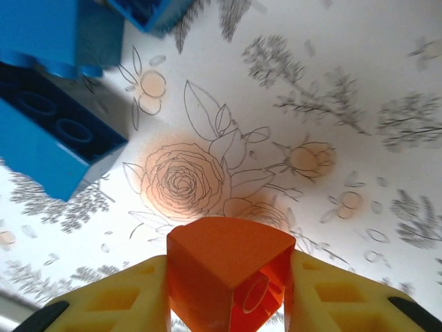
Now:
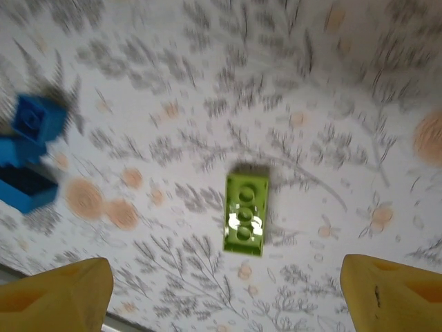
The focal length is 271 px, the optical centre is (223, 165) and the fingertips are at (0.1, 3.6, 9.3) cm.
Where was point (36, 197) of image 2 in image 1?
[95, 166]
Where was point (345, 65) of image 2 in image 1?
out of view
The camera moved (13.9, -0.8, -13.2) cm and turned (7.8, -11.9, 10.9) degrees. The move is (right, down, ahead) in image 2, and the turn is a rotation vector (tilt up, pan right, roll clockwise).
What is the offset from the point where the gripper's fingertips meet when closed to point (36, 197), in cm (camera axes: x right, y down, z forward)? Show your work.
Match in image 1: (95, 166)
Lens distortion: small
With the camera's turn undone = (95, 166) rotated by (-7.8, 11.9, -10.9) degrees = (163, 219)
Parallax in x = 163 - 36 = 127 px
Pixels from centre = 163 - 223 = -60 px
Depth = (focal length * move right - pixels from centre * move ahead) / parallax = (271 * 13.9 - (-60) * (-13.2)) / 127 = (3766.9 - 792) / 127 = 2974.9 / 127 = 23.4 cm
Right of the camera ≈ -16.4 cm
Down from the camera ≈ 2.8 cm
From the fingertips = (right, down, depth) - fingertips = (-16.4, 2.8, 23.4) - (0.1, 3.6, 9.3) = (-16.5, -0.8, 14.1) cm
If I closed now, would that point be between the fingertips? no
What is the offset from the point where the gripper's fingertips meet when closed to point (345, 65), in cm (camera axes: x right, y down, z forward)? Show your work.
Match in image 1: out of view, so can't triangulate
Estimated depth ≈ 17.9 cm
Right of the camera ≈ 8.2 cm
Down from the camera ≈ -6.7 cm
From the fingertips = (right, down, depth) - fingertips = (8.2, -6.7, 17.9) - (0.1, 3.6, 9.3) = (8.1, -10.3, 8.6) cm
If I closed now, would that point be between the fingertips? no
